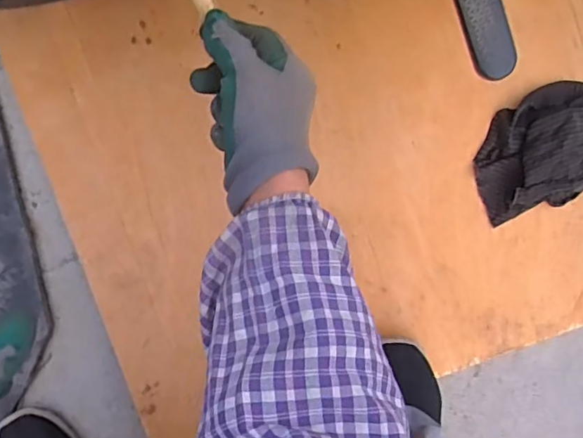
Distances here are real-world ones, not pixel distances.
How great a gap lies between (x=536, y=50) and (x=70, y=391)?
2.367 feet

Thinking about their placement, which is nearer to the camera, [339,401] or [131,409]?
[339,401]

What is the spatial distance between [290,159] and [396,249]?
1.113ft

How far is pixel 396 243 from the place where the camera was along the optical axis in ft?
2.192

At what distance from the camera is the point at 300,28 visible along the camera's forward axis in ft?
2.169

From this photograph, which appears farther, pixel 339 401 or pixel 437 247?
pixel 437 247

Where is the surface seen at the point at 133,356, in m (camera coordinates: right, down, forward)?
(-0.193, 0.170, 0.682)

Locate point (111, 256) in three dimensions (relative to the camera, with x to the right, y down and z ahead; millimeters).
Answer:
(-215, 47, 677)

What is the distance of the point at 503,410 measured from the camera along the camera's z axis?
0.692 m

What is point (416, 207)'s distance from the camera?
66.8cm

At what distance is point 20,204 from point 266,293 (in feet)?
1.569

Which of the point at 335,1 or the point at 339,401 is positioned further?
the point at 335,1

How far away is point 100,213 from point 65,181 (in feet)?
0.181

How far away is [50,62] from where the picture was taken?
2.206 feet

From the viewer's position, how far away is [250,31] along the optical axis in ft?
1.376

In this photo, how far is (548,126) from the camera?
62.4cm

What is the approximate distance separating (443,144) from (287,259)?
1.326ft

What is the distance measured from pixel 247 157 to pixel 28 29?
0.443m

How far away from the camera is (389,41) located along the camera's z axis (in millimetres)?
661

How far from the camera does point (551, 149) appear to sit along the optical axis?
619mm

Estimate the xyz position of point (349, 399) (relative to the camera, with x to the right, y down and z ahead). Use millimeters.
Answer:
(32, 100, 294)
